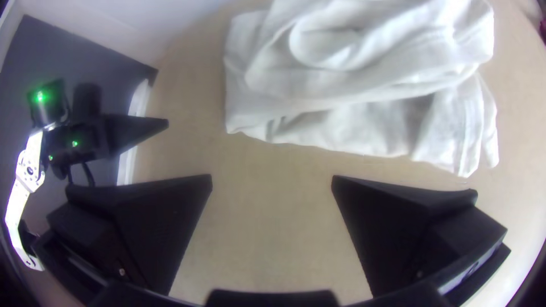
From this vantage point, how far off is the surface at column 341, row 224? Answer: 15.6 centimeters
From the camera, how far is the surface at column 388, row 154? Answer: 14.3 centimeters
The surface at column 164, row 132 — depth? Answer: 40.8 centimeters
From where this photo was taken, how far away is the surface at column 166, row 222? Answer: 6.1 centimeters
